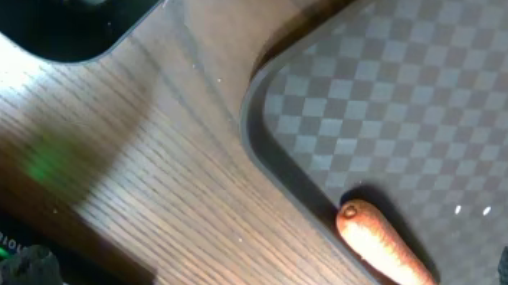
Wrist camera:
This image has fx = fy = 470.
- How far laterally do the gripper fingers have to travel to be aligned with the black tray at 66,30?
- Roughly 8.8cm left.
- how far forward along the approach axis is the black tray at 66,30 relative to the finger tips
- Approximately 12.0cm.
